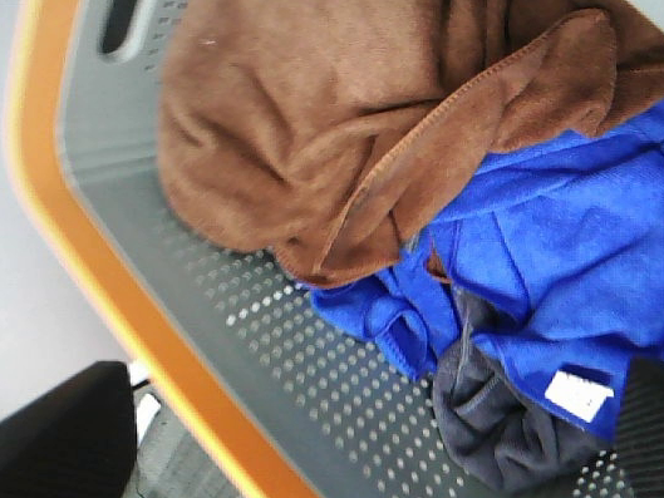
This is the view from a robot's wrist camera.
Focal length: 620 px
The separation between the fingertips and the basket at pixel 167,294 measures 26.4 cm.
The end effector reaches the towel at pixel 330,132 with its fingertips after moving 2.2 cm left, 0.7 cm up and 24.2 cm forward.
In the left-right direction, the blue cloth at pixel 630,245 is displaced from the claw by 12.5 cm right.
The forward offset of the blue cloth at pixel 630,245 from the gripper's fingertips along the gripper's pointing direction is 17.6 cm.
